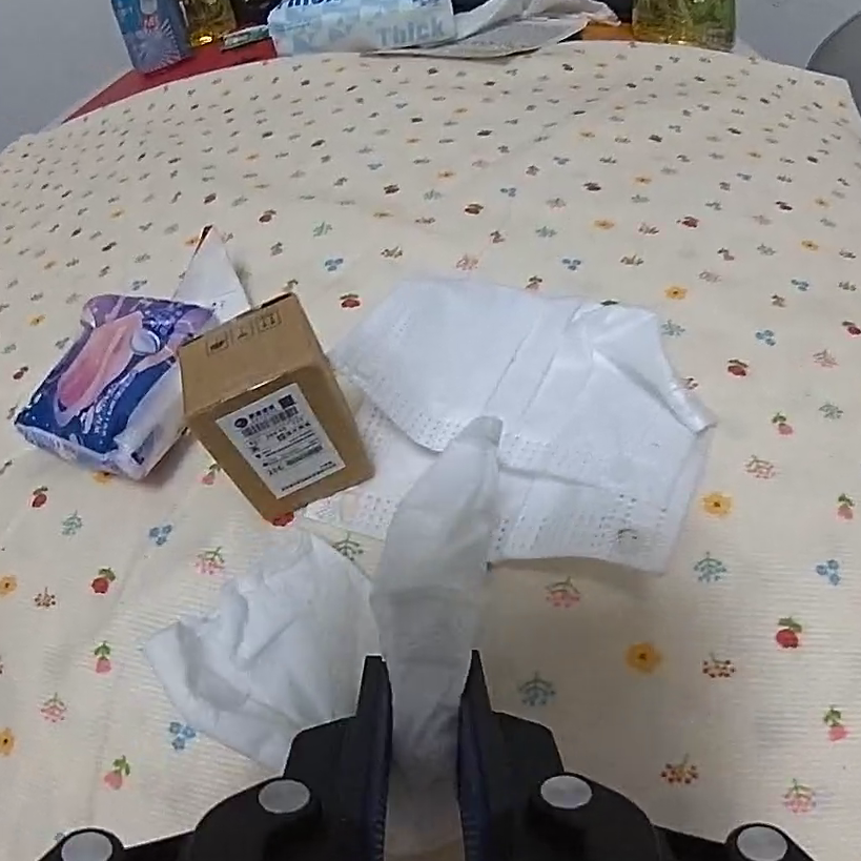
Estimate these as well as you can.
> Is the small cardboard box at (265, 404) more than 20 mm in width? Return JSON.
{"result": true}
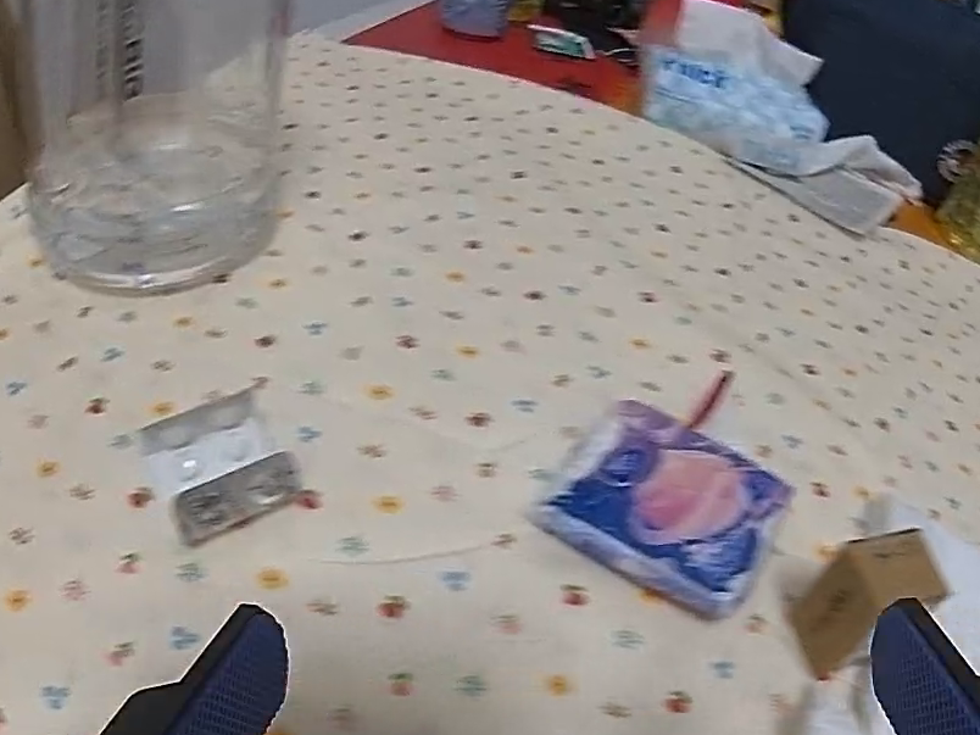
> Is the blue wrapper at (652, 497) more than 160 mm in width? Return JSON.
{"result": false}
